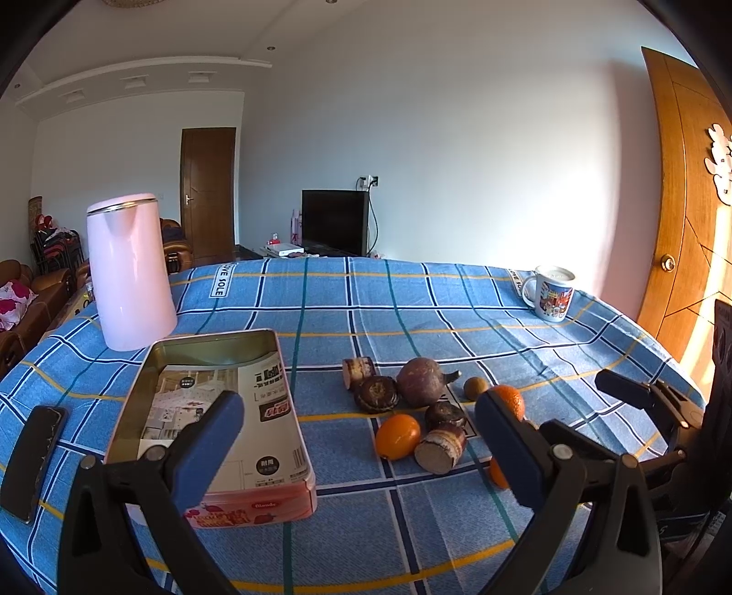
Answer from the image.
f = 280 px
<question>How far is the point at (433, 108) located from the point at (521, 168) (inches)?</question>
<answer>25.0 inches</answer>
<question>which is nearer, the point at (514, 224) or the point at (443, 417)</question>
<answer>the point at (443, 417)</answer>
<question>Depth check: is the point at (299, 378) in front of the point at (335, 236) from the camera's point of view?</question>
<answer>yep</answer>
